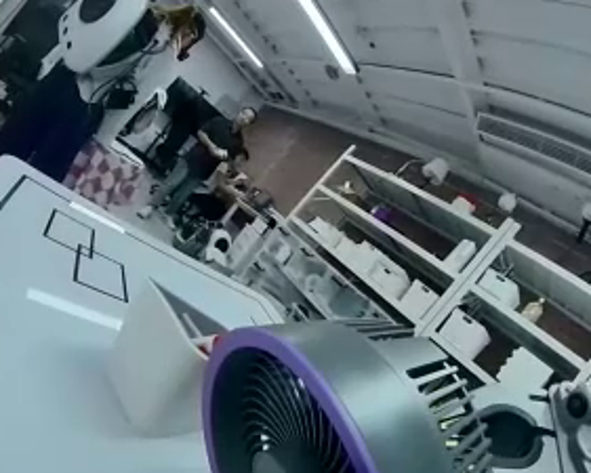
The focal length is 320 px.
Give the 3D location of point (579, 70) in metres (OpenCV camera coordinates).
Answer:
(1.671, -1.243, 1.534)

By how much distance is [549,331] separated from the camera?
185.5 cm

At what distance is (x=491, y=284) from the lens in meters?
1.783

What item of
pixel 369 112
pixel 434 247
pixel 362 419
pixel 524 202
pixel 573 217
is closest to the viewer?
pixel 362 419

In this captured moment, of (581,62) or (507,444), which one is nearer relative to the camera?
(507,444)

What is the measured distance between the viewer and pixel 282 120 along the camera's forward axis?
6.300 meters

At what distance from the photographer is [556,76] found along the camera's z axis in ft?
5.701

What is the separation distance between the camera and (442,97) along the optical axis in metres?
3.057

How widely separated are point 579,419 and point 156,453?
0.305 m

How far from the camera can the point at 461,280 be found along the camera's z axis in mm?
1918

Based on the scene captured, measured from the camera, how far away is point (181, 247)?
3441mm

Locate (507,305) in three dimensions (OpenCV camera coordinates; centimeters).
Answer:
(133.6, 39.1, 169.7)

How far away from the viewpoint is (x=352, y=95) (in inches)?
184.39

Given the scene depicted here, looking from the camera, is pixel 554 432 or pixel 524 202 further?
pixel 524 202

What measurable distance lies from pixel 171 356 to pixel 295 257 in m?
2.762

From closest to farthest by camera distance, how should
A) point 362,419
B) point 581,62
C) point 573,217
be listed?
point 362,419 → point 581,62 → point 573,217

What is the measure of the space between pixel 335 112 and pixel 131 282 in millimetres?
5401

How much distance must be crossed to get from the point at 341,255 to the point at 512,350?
1.625 m

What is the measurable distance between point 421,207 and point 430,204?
0.731 ft

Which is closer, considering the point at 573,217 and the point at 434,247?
the point at 573,217

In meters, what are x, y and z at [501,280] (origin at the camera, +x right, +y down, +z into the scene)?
(1.304, 0.230, 1.756)

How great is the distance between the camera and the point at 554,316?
1889mm

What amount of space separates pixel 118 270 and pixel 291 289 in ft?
8.419
